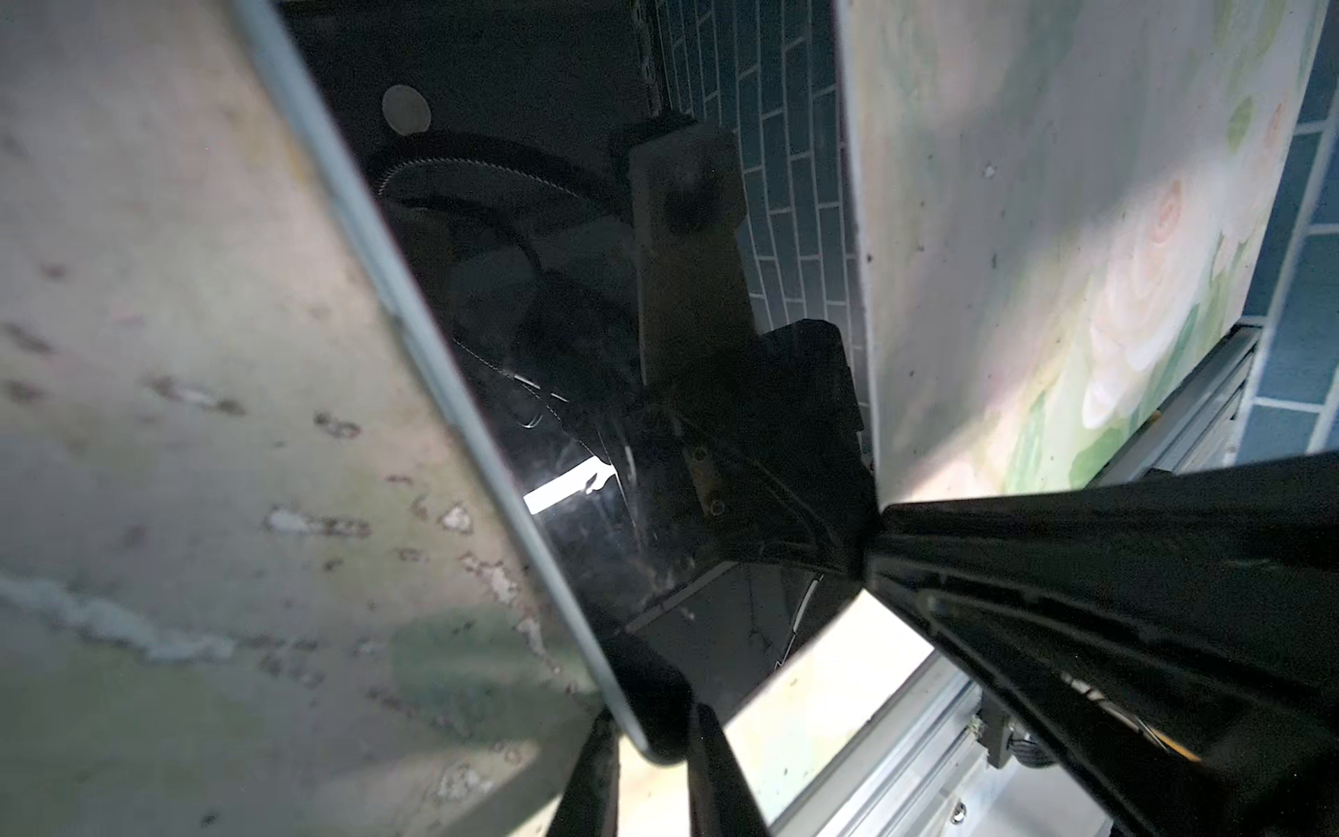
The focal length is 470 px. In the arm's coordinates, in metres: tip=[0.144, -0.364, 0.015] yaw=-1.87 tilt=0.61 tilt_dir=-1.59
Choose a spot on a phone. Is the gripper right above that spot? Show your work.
Phone: at (653, 566)
Going straight down, the gripper lands at: (643, 725)
Error right in the picture ≈ 0.004 m
Error up in the picture ≈ 0.032 m
Picture right, in the arm's axes = (cos(yaw), sin(yaw)) = (cos(-1.87), sin(-1.87)) = (-0.295, -0.956)
Picture up, in the arm's axes = (-sin(yaw), cos(yaw)) = (0.956, -0.295)
Move = error right · picture right + error up · picture up = 0.004 · (-0.295, -0.956) + 0.032 · (0.956, -0.295) = (0.029, -0.013) m
Target = tip + move = (0.144, -0.364) + (0.029, -0.013) = (0.173, -0.377) m
Distance to move = √(0.029² + (-0.013)²) = 0.032 m
Lined up (within 0.02 m)? 0.032 ≥ 0.02, so no
